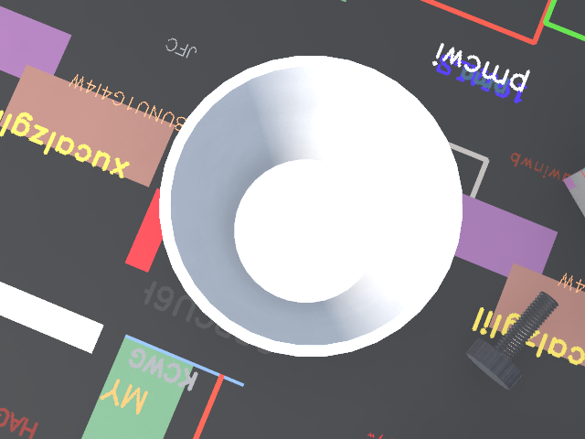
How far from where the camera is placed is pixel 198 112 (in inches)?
9.68

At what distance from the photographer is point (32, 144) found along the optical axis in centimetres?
32.9

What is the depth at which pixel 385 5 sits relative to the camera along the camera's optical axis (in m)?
0.335

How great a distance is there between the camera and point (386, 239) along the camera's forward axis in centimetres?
30.9

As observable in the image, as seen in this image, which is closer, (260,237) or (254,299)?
(254,299)

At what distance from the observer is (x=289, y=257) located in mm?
321

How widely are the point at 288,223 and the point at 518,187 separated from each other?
0.086 metres

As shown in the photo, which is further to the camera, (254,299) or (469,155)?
(469,155)

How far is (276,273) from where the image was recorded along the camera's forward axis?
321 mm

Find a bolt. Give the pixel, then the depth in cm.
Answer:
(511, 343), 31.0 cm

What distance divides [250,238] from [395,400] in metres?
0.078

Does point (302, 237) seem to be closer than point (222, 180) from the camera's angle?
No

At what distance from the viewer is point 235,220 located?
1.058ft

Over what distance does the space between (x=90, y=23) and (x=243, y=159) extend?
0.087 meters

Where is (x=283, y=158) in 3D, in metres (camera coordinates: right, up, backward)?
(-0.003, 0.022, -0.320)

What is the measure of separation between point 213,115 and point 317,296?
3.70 inches

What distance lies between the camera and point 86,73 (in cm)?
33.2

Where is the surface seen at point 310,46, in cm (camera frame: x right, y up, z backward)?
(0.7, 6.4, -33.3)
